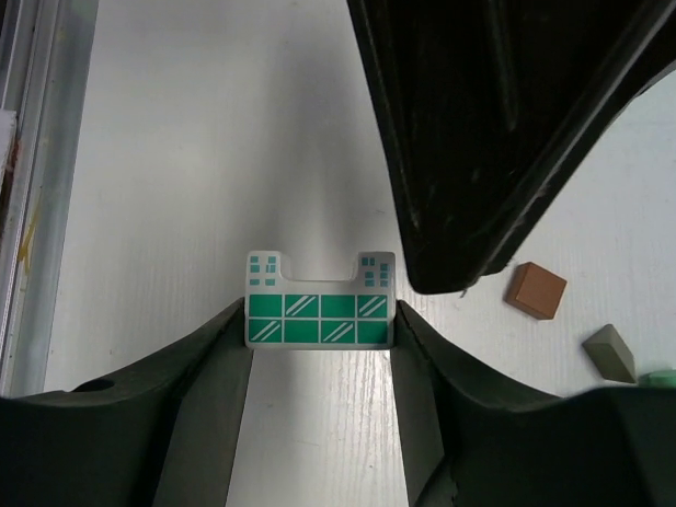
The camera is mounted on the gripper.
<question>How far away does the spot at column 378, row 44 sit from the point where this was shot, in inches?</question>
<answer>3.2</answer>
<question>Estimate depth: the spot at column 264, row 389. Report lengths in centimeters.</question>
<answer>26.4</answer>
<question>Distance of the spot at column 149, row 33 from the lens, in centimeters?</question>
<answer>30.4</answer>
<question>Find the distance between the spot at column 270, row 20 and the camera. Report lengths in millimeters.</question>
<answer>316</answer>
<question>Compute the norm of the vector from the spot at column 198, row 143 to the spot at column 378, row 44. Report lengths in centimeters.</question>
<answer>23.5</answer>
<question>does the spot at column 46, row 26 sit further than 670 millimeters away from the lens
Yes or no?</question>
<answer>No.</answer>
